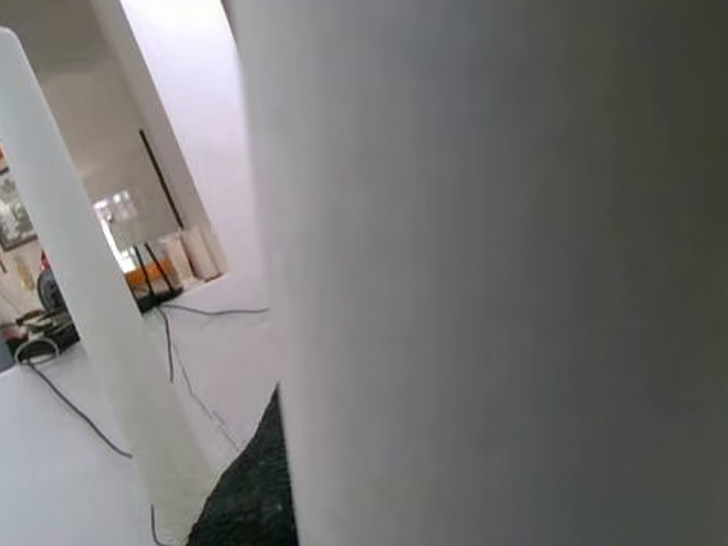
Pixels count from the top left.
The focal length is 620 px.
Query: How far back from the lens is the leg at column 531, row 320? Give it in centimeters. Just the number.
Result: 5
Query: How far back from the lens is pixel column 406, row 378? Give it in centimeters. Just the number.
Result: 5
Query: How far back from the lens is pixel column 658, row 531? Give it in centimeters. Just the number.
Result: 5
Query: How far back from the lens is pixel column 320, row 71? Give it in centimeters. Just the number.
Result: 5
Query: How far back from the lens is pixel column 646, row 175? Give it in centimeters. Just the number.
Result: 4
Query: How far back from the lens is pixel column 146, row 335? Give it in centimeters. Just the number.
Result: 32
